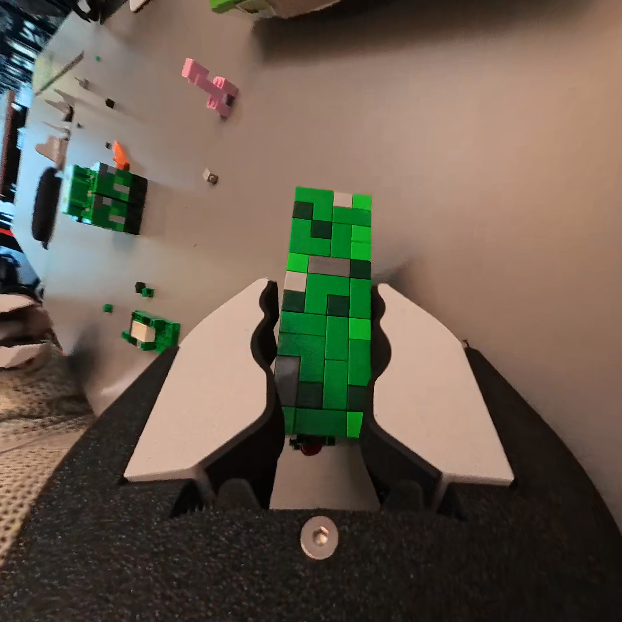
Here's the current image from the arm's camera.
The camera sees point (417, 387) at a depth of 7.9 cm.
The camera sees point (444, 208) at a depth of 14.4 cm.
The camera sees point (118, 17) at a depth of 52.9 cm.
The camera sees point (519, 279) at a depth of 12.2 cm.
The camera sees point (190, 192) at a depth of 31.4 cm.
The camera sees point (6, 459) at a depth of 40.1 cm.
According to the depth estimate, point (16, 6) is 371.6 cm from the camera.
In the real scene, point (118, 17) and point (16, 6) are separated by 516.4 cm, point to point.
